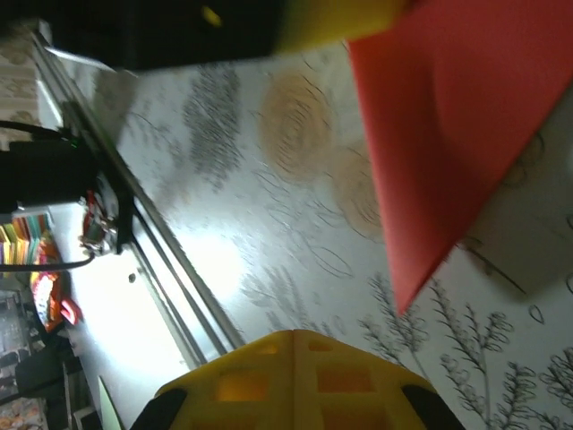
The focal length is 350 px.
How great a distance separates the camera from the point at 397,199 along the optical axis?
0.097 m

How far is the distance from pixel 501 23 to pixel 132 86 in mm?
236

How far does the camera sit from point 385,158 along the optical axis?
0.323 ft

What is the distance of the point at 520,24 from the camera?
7.2 cm

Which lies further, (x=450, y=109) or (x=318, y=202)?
(x=318, y=202)

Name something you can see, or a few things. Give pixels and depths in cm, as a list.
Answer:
- desk (269, 225): 15.1 cm

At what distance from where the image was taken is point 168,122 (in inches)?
8.27

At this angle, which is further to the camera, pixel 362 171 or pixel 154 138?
pixel 154 138

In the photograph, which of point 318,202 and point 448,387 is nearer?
point 448,387

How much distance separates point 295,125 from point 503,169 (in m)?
0.072

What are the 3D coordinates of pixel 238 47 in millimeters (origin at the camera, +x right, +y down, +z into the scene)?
(-11, -36, 76)

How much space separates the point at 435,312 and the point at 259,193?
8.5 centimetres

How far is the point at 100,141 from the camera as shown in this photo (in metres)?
0.327

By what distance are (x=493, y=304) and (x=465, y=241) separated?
0.017 m

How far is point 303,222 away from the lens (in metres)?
0.134

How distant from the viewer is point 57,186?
311 mm

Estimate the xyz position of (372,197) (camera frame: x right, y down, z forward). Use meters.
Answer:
(0.026, -0.005, 0.109)

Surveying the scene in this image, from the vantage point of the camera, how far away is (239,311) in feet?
0.597
